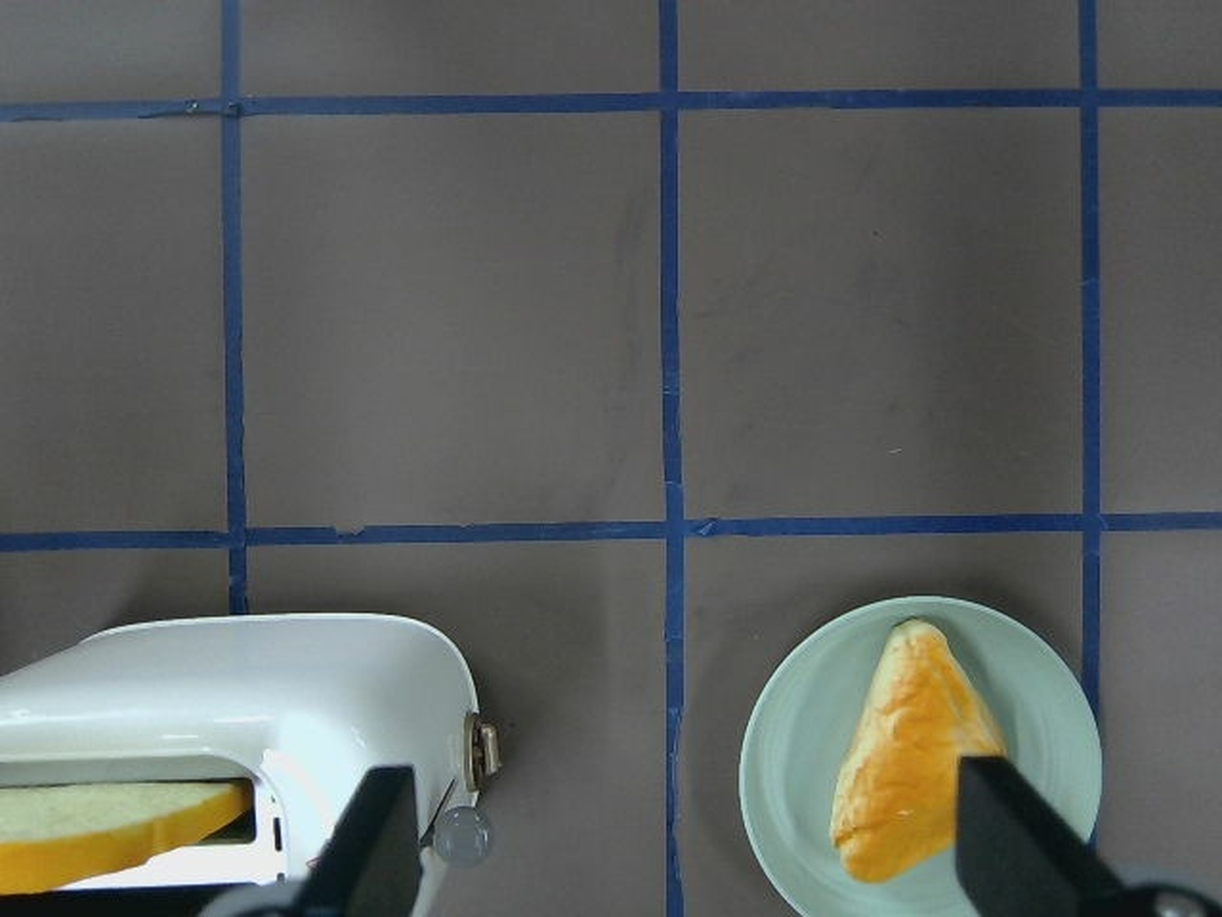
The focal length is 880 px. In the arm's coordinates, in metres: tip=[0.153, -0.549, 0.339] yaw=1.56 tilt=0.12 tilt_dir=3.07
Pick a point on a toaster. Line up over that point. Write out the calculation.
Toaster: at (251, 686)
Going straight down, the gripper lands at: (635, 579)
Offset right in the image ≈ -0.161 m
Offset up in the image ≈ -0.026 m
Image right, in the arm's axes = (cos(yaw), sin(yaw)) = (cos(1.56), sin(1.56)) = (0.011, 1.000)
Image up, in the arm's axes = (-sin(yaw), cos(yaw)) = (-1.000, 0.011)
Move = offset right * image right + offset up * image up = -0.161 * (0.011, 1.000) + (-0.026) * (-1.000, 0.011) = (0.024, -0.161) m
New position = tip + move = (0.153, -0.549) + (0.024, -0.161) = (0.177, -0.710) m
Length of the move = sqrt(0.024^2 + (-0.161)^2) = 0.163 m
Lined up before moving (within 0.02 m)? 0.163 >= 0.02, so no
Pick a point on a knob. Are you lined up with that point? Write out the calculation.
Knob: at (459, 833)
Going straight down, the gripper lands at: (635, 579)
Offset right in the image ≈ -0.076 m
Offset up in the image ≈ -0.086 m
Image right, in the arm's axes = (cos(yaw), sin(yaw)) = (cos(1.56), sin(1.56)) = (0.011, 1.000)
Image up, in the arm's axes = (-sin(yaw), cos(yaw)) = (-1.000, 0.011)
Move = offset right * image right + offset up * image up = -0.076 * (0.011, 1.000) + (-0.086) * (-1.000, 0.011) = (0.085, -0.077) m
New position = tip + move = (0.153, -0.549) + (0.085, -0.077) = (0.238, -0.626) m
Length of the move = sqrt(0.085^2 + (-0.077)^2) = 0.115 m
Lined up (within 0.02 m)? 0.115 >= 0.02, so no
